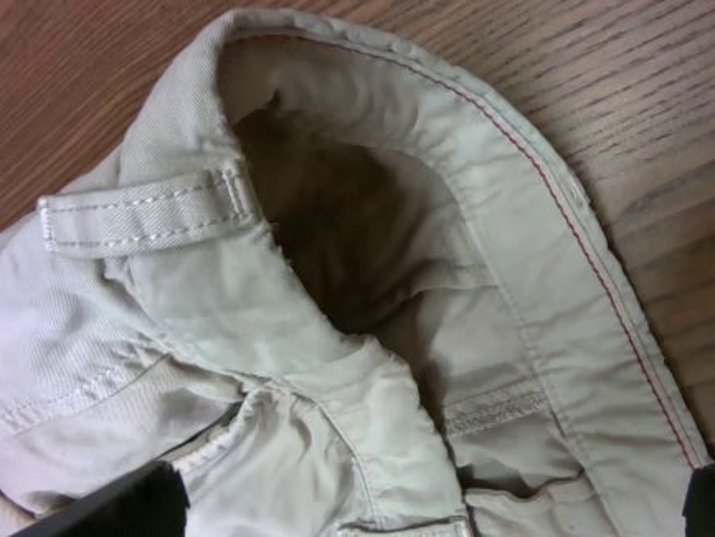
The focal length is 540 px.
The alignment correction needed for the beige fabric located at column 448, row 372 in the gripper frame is 0.4 centimeters right and 2.6 centimeters down.
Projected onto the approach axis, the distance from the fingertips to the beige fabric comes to 7.9 centimeters.
